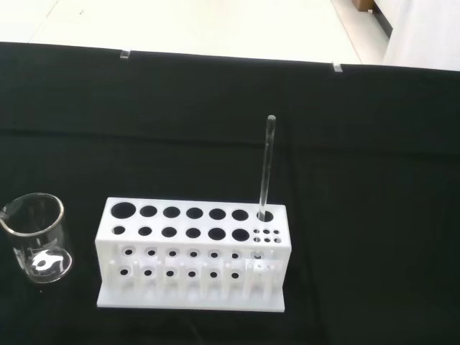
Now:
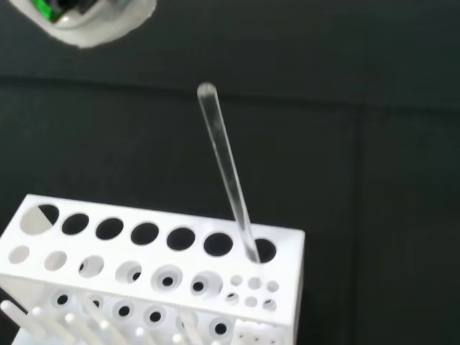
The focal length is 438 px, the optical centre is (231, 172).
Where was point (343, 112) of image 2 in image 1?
[278, 151]
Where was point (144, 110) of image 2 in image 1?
[141, 152]
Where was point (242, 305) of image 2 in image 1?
[263, 241]
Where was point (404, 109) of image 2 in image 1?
[313, 149]
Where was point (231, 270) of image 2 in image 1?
[252, 227]
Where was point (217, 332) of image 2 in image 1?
[233, 277]
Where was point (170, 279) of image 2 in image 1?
[194, 253]
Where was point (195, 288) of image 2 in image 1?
[211, 256]
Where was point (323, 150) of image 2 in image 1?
[271, 174]
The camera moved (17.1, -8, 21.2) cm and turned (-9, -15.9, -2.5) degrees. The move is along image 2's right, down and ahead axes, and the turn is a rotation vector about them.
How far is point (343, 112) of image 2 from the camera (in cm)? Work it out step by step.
In image 1: (278, 151)
Lens distortion: small
Without the rotation = (278, 151) rotated by (9, 15.9, 2.5) degrees = (413, 81)
Parallax in x = 413 − 343 = 70 px
Pixels from centre = 413 − 231 = 182 px
Depth = (focal length × move right − pixels from centre × move ahead) ÷ parallax = (438 × 17.1 − 182 × 21.2) ÷ 70 = (7489.8 − 3858.4) ÷ 70 = 3631.4 ÷ 70 = 51.9 cm
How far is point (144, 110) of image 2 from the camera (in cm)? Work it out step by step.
In image 1: (141, 152)
Lens distortion: small
Without the rotation = (141, 152) rotated by (9, 15.9, 2.5) degrees = (266, 81)
Parallax in x = 266 − 144 = 122 px
Pixels from centre = 266 − 231 = 35 px
Depth = (focal length × move right − pixels from centre × move ahead) ÷ parallax = (438 × 17.1 − 35 × 21.2) ÷ 122 = (7489.8 − 742) ÷ 122 = 6747.8 ÷ 122 = 55.3 cm
